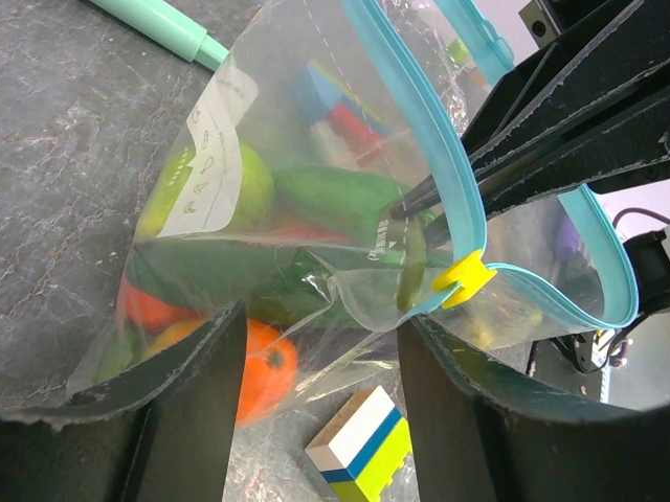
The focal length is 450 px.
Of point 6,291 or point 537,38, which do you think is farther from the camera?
point 6,291

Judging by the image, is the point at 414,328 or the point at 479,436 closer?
the point at 479,436

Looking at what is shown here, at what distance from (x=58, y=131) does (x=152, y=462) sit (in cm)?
31.4

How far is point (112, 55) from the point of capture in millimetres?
361

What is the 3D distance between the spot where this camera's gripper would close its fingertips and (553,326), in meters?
0.080

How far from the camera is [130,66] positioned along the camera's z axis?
1.203 ft

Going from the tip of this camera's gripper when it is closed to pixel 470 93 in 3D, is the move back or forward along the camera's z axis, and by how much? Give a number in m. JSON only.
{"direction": "forward", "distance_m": 0.074}

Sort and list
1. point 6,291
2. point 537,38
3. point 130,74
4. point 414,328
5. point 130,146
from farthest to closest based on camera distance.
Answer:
point 130,74
point 130,146
point 6,291
point 537,38
point 414,328

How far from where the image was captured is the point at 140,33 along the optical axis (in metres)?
0.387

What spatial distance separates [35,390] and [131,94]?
0.231 meters

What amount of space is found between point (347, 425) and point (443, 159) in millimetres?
231

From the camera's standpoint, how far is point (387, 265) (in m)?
0.142

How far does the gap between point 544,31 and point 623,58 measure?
0.063m

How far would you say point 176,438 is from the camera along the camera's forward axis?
0.251 ft

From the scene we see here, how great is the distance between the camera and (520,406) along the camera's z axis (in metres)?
0.064

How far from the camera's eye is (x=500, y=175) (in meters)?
0.137

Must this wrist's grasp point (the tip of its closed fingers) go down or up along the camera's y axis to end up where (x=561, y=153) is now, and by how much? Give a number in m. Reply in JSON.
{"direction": "up", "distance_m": 0.047}

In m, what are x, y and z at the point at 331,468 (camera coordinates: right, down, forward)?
(-0.002, 0.144, 0.297)

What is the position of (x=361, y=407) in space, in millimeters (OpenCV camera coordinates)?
(19, 109, 315)

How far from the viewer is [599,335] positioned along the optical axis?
608mm

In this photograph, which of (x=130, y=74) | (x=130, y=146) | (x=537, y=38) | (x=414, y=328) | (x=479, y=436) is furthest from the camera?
(x=130, y=74)

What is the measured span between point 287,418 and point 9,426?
0.292 m

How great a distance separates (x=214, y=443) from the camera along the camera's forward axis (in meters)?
0.101

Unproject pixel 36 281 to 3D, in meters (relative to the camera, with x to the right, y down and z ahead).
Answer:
(-0.175, 0.018, 0.261)

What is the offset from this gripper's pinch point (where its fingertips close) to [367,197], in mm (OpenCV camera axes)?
(15, -37, 3)

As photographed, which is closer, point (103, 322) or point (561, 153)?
point (561, 153)
